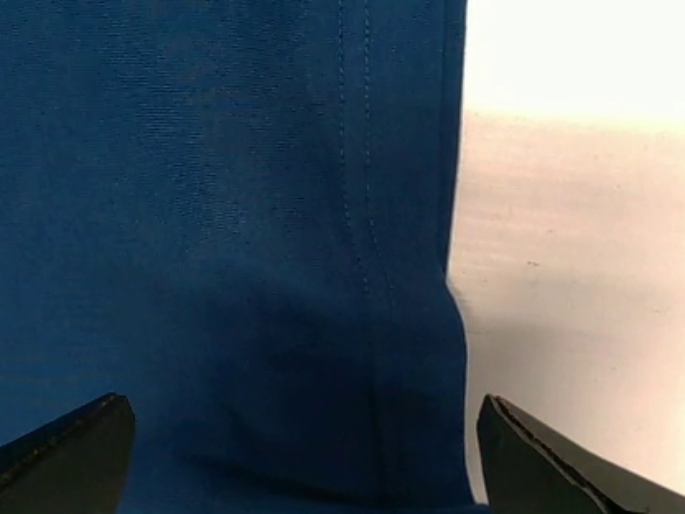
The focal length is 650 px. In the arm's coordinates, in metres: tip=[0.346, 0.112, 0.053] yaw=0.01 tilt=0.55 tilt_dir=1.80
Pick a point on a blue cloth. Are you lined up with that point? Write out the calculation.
Blue cloth: at (139, 165)
Going straight down, the gripper lands at: (328, 349)
Offset right in the image: about -0.050 m
Offset up in the image: about 0.051 m
Image right, in the arm's axes = (cos(yaw), sin(yaw)) = (cos(0.01), sin(0.01)) = (1.000, 0.010)
Image up, in the arm's axes = (-sin(yaw), cos(yaw)) = (-0.010, 1.000)
Move = offset right * image right + offset up * image up = -0.050 * (1.000, 0.010) + 0.051 * (-0.010, 1.000) = (-0.051, 0.050) m
Target = tip + move = (0.346, 0.112) + (-0.051, 0.050) = (0.295, 0.162) m
Length of the move = sqrt((-0.051)^2 + 0.050^2) = 0.071 m
Lined up (within 0.02 m)? 0.071 >= 0.02, so no
